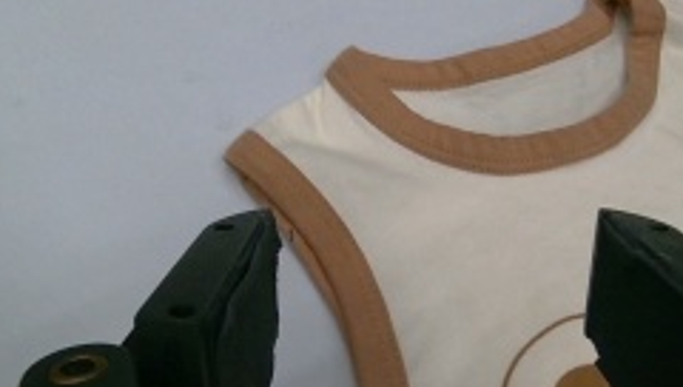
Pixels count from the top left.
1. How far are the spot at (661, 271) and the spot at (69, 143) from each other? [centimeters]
roughly 17.5 cm
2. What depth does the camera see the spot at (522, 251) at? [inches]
roughly 7.2 in
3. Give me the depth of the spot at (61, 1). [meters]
roughly 0.225 m
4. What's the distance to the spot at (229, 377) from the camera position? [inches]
roughly 3.0 in
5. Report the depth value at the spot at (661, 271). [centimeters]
roughly 7.9 cm
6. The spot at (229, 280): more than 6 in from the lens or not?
nope
